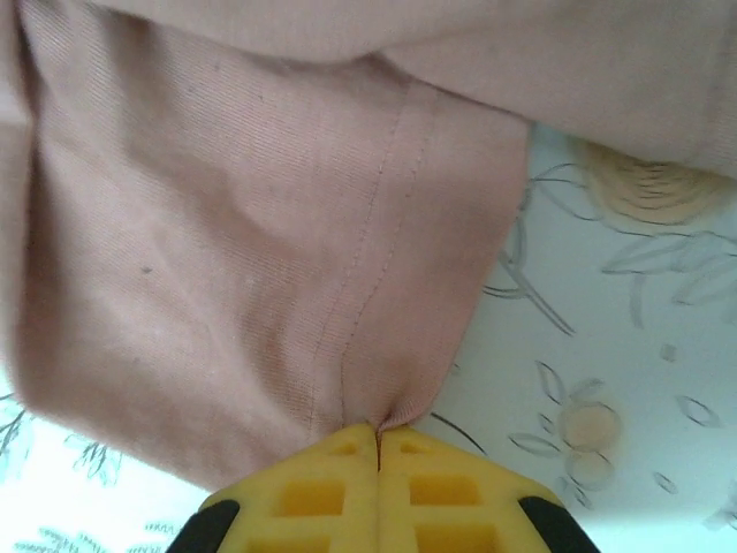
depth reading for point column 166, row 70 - 0.099 meters
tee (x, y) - column 230, row 230
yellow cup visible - no
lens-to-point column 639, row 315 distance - 0.098 meters
